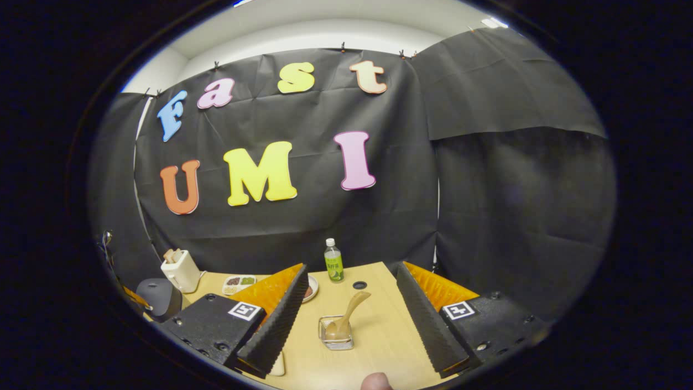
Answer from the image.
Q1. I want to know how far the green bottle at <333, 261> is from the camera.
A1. 24.2in.

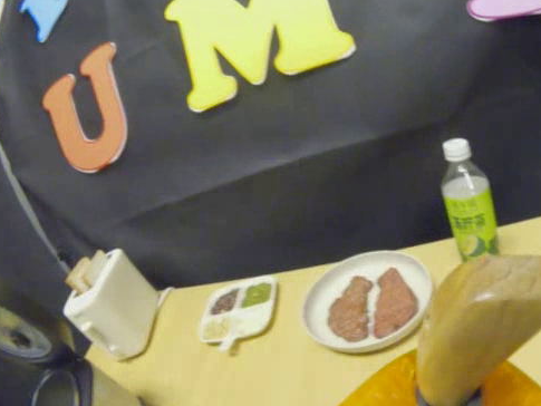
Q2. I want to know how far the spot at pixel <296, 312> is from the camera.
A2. 22.0in.

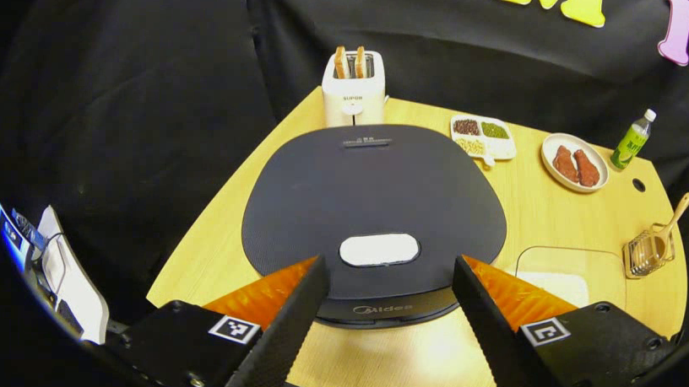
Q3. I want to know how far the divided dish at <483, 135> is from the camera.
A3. 21.8in.

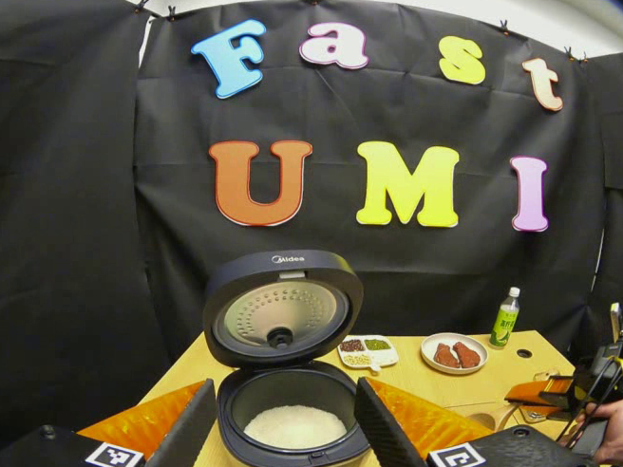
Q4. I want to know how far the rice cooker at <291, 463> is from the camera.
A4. 10.0in.

